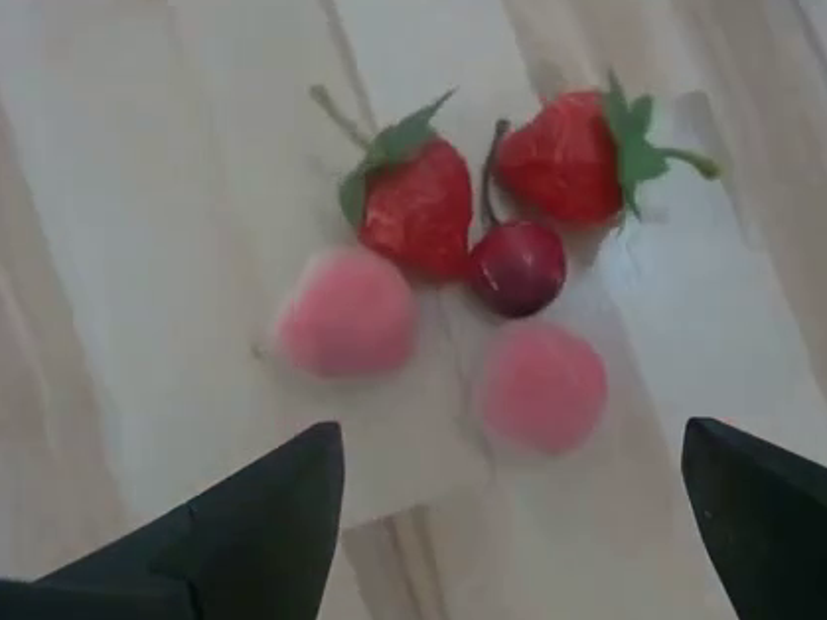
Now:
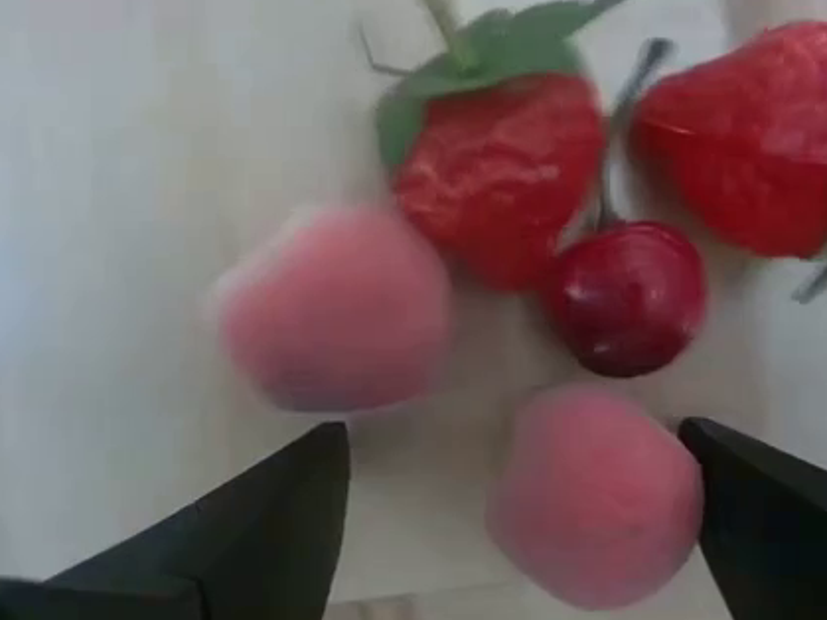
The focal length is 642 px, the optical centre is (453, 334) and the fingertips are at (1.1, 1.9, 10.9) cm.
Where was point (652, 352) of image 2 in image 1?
[540, 295]
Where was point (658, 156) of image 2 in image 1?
[510, 182]
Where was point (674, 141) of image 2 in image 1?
[514, 171]
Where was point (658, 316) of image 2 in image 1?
[537, 273]
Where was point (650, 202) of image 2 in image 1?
[519, 214]
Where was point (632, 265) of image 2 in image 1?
[512, 245]
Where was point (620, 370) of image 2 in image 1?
[524, 310]
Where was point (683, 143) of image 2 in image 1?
[519, 170]
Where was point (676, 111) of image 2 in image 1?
[512, 155]
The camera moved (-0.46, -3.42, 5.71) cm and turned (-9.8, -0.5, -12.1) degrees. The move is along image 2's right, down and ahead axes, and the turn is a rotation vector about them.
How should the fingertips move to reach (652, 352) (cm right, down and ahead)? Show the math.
Same point in image 1: (540, 295)
Lens distortion: small
With the camera's turn undone = (540, 295) rotated by (9.8, 0.5, 12.1) degrees = (566, 204)
Shift in y = 204 - 352 = -148 px
Pixels from centre = 204 - 334 = -130 px
Depth = (focal length * move down - pixels from centre * move ahead) / shift = (642 * (-3.42) - (-130) * 5.71) / (-148) = (-2195.64 - (-742.3)) / (-148) = -1453.34 / (-148) = 9.8 cm
Right of the camera = (x - centre x) * depth / focal length = (652 - 453) * 9.8 / 642 = 3.0 cm
Down from the camera = (y - centre y) * depth / focal length = (352 - 334) * 9.8 / 642 = 0.3 cm
From the fingertips = (right, down, depth) - fingertips = (3.0, 0.3, 9.8) - (1.1, 1.9, 10.9) = (1.9, -1.6, -1.1) cm
Between the fingers? no
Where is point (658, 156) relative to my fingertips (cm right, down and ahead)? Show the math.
Same point in image 1: (510, 182)
Lens distortion: small
With the camera's turn undone = (510, 182) rotated by (9.8, 0.5, 12.1) degrees = (563, 78)
Shift in x = 563 - 658 = -95 px
Pixels from centre = 563 - 453 = 110 px
Depth = (focal length * move right - pixels from centre * move ahead) / shift = (642 * (-0.46) - 110 * 5.71) / (-95) = (-295.32 - 628.1) / (-95) = -923.42 / (-95) = 9.7 cm
Right of the camera = (x - centre x) * depth / focal length = (658 - 453) * 9.7 / 642 = 3.1 cm
Down from the camera = (y - centre y) * depth / focal length = (156 - 334) * 9.7 / 642 = -2.7 cm
From the fingertips = (right, down, depth) - fingertips = (3.1, -2.7, 9.7) - (1.1, 1.9, 10.9) = (2.0, -4.6, -1.2) cm
Between the fingers? no
